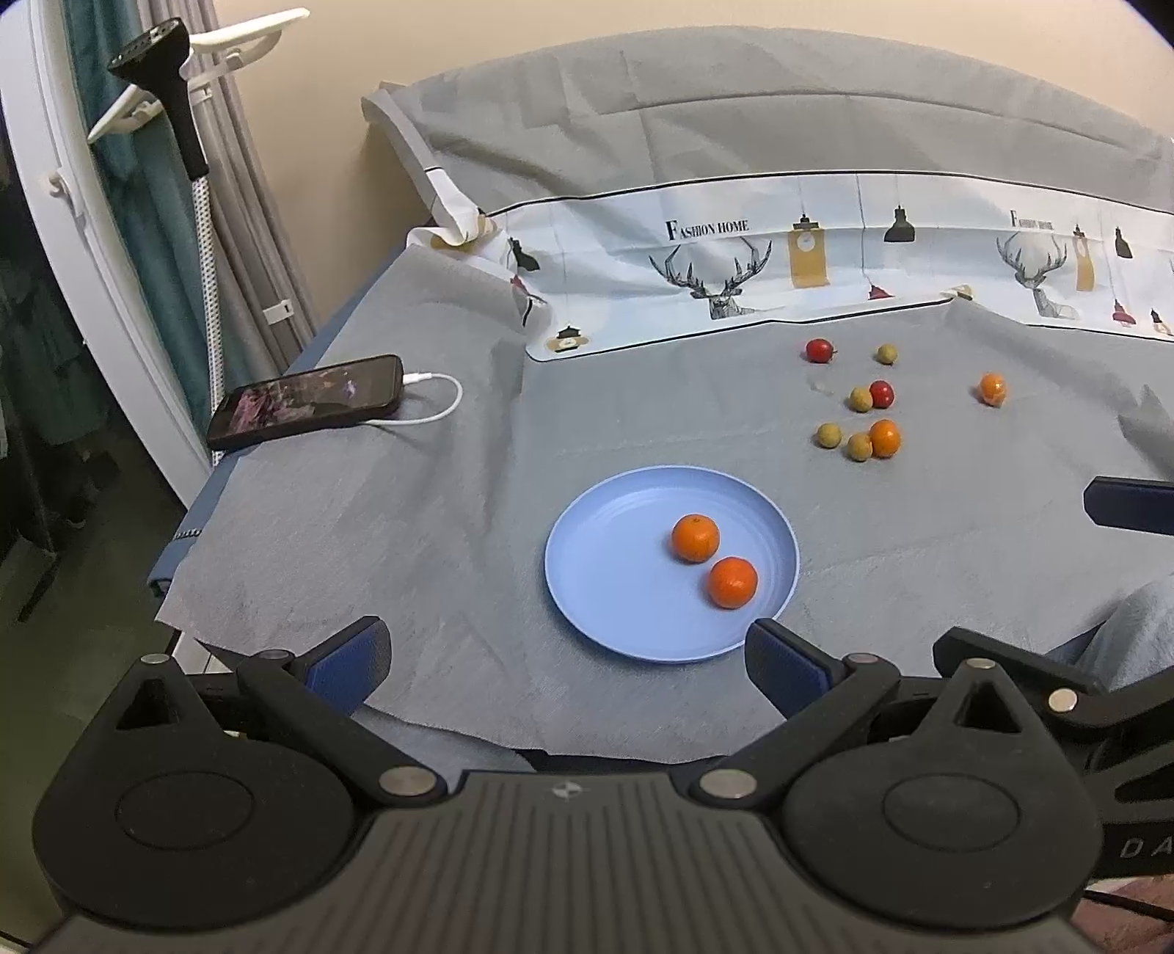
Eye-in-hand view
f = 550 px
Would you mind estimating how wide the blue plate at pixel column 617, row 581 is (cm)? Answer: 19.6 cm
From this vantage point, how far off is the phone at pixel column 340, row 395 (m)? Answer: 0.382 m
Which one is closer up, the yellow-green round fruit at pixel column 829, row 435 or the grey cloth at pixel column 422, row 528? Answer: The grey cloth
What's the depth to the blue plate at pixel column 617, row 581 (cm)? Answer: 42.1 cm
